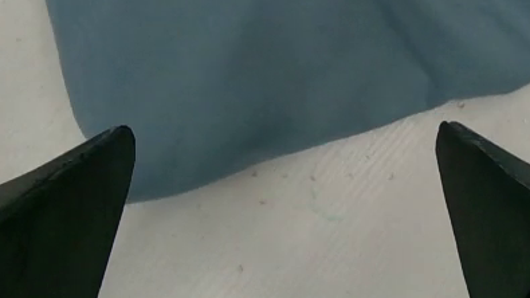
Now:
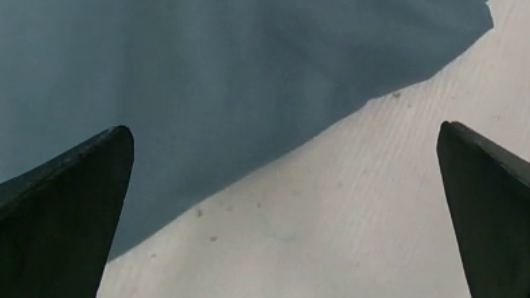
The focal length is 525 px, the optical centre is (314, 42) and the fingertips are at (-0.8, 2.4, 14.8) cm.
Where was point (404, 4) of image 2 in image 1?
[506, 19]
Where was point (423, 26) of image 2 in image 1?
[517, 43]
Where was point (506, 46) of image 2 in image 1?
out of view
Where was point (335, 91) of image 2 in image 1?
[425, 85]
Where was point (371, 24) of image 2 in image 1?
[473, 30]
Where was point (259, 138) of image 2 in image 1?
[342, 112]
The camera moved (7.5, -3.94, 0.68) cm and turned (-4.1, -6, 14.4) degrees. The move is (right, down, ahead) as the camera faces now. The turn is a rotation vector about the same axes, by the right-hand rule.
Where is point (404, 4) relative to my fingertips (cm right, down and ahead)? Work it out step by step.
In image 1: (506, 19)
Lens distortion: small
With the camera's turn undone = (506, 19) rotated by (4.1, 6, -14.4) degrees = (555, -77)
Disparity in x = 555 - 404 = 151 px
Pixels from centre = 555 - 314 = 241 px
Depth = (focal length · move right - pixels from centre · move ahead) / disparity = (525 · 7.5 - 241 · 0.68) / 151 = (3937.5 - 163.88) / 151 = 3773.62 / 151 = 25.0 cm
Right of the camera = (x - centre x) · depth / focal length = (404 - 314) · 25.0 / 525 = 4.3 cm
Down from the camera = (y - centre y) · depth / focal length = (4 - 42) · 25.0 / 525 = -1.8 cm
From the fingertips = (right, down, depth) - fingertips = (4.3, -1.8, 25.0) - (-0.8, 2.4, 14.8) = (5.1, -4.2, 10.2) cm
Between the fingers? no
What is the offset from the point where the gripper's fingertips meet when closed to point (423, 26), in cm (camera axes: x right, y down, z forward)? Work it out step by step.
In image 1: (517, 43)
Lens distortion: small
With the camera's turn undone = (517, 43) rotated by (4.1, 6, -14.4) degrees = (573, -56)
Disparity in x = 573 - 423 = 150 px
Pixels from centre = 573 - 314 = 259 px
Depth = (focal length · move right - pixels from centre · move ahead) / disparity = (525 · 7.5 - 259 · 0.68) / 150 = (3937.5 - 176.12) / 150 = 3761.38 / 150 = 25.1 cm
Right of the camera = (x - centre x) · depth / focal length = (423 - 314) · 25.1 / 525 = 5.2 cm
Down from the camera = (y - centre y) · depth / focal length = (26 - 42) · 25.1 / 525 = -0.8 cm
From the fingertips = (right, down, depth) - fingertips = (5.2, -0.8, 25.1) - (-0.8, 2.4, 14.8) = (6.0, -3.2, 10.3) cm
Between the fingers? no
